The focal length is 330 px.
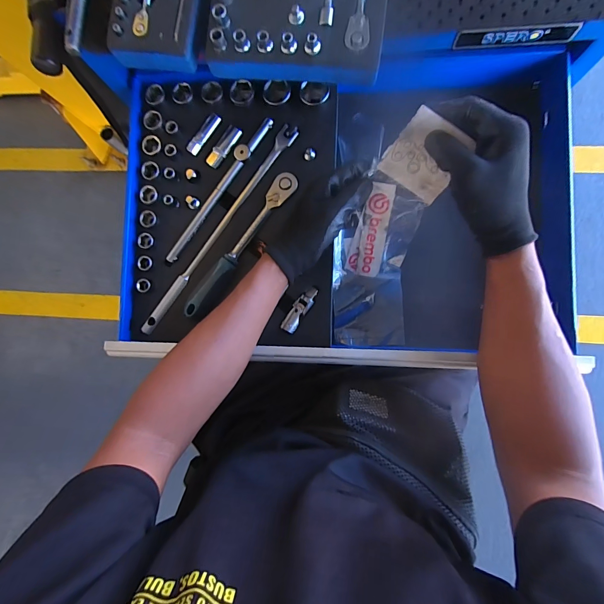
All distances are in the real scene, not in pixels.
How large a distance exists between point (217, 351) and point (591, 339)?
1.425 meters

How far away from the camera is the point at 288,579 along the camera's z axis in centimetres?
21.8

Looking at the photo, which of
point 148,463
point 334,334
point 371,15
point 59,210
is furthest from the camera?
point 59,210

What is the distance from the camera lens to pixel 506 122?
305 millimetres

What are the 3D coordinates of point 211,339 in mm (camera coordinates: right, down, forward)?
(-100, 42, 369)

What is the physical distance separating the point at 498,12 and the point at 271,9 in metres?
0.252

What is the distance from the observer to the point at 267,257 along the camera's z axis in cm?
38.9

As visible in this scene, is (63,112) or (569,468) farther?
(63,112)

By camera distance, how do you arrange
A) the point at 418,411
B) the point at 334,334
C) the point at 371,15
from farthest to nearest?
the point at 334,334, the point at 418,411, the point at 371,15

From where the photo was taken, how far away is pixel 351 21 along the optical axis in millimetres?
353

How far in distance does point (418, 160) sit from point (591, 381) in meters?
1.341

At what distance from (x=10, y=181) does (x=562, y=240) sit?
1999 mm

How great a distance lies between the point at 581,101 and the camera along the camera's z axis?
120.8 centimetres

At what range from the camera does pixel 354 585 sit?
215mm

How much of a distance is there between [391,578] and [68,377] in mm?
1832

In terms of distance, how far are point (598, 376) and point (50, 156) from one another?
2412 mm

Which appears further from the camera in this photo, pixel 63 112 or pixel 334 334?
pixel 63 112

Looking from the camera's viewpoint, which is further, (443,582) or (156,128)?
(156,128)

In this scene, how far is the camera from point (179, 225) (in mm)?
486

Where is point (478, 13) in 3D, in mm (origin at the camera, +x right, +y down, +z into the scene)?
(197, -322, 369)

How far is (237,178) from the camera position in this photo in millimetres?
476

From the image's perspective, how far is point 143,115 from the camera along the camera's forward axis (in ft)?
1.604

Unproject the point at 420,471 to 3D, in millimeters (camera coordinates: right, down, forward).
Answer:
(132, 189, 370)
